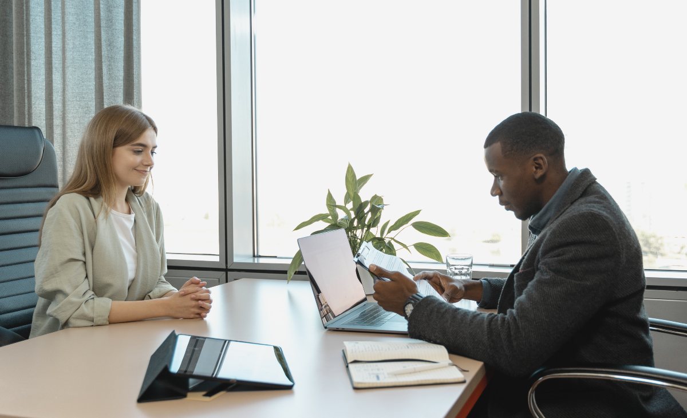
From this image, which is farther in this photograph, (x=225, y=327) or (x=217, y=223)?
(x=217, y=223)

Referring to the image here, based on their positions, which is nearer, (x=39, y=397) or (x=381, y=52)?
(x=39, y=397)

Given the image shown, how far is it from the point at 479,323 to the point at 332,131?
1677mm

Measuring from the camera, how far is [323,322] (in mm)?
1482

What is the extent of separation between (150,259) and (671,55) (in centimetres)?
211

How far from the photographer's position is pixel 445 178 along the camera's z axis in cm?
253

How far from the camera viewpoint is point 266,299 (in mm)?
1891

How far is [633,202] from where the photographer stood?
2.26m

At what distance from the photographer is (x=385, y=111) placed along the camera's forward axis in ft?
8.59

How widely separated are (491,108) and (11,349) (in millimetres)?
1983

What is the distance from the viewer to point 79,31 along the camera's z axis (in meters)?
2.84

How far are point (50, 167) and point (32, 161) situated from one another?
9 centimetres

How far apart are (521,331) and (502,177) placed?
1.33 feet

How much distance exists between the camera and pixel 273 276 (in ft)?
8.75

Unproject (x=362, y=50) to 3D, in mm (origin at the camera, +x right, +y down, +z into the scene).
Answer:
(88, -752, 2658)

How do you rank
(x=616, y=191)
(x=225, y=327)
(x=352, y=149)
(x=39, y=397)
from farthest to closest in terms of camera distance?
(x=352, y=149) → (x=616, y=191) → (x=225, y=327) → (x=39, y=397)

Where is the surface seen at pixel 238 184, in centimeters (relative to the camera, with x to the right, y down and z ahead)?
(-52, -12, 276)

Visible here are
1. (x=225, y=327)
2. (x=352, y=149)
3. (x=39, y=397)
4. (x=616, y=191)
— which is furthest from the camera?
(x=352, y=149)

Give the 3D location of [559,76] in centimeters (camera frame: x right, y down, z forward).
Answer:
(91, -56, 236)

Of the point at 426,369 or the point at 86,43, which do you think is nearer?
the point at 426,369

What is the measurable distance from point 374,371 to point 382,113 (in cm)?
173

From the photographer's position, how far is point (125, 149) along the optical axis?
1.74 metres

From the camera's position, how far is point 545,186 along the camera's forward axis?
1340 millimetres
